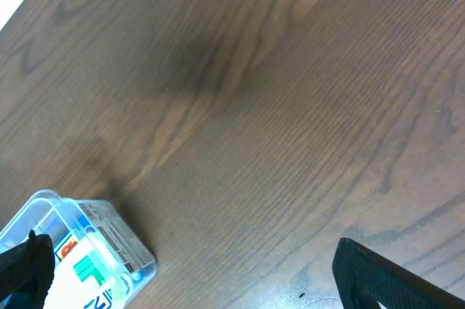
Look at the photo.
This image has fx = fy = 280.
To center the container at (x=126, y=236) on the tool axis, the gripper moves 75 mm left and 139 mm down.
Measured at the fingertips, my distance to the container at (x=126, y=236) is 235 mm.
